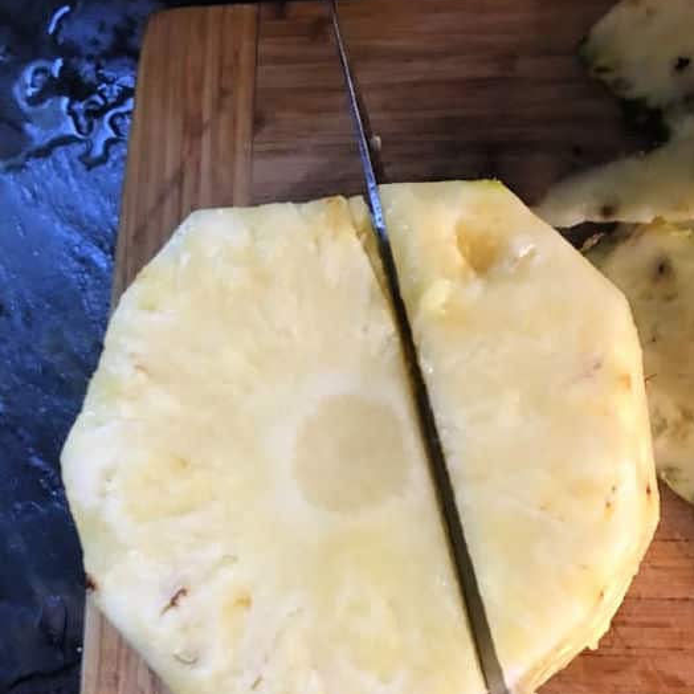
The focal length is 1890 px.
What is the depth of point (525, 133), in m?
0.426
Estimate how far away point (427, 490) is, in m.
0.362
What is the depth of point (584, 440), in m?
0.355
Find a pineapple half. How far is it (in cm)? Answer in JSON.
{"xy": [337, 473], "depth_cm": 36.4}
